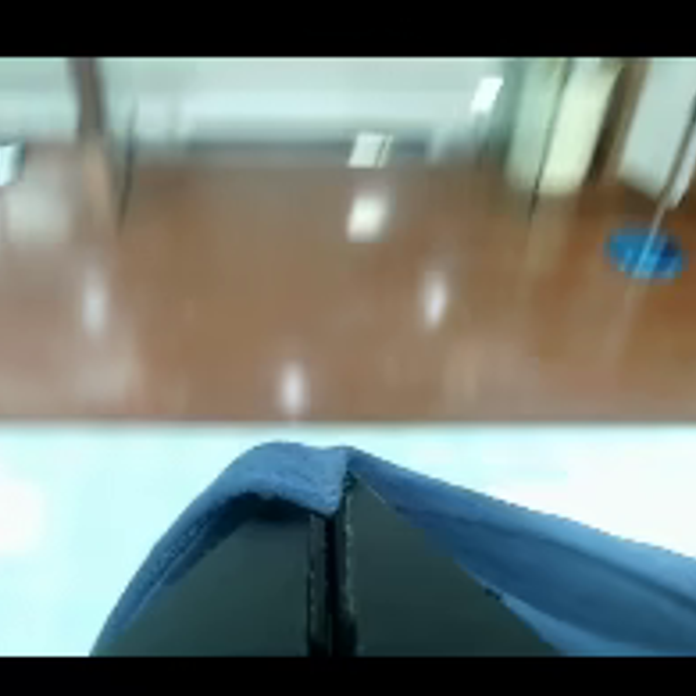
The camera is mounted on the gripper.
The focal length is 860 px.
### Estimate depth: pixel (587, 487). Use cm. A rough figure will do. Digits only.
92

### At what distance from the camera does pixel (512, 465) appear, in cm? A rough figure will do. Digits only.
94

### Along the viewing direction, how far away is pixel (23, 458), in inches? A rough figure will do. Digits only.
35

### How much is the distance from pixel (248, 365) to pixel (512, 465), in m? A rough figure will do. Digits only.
0.35

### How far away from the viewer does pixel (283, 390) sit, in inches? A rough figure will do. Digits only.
41

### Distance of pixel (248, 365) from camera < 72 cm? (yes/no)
no

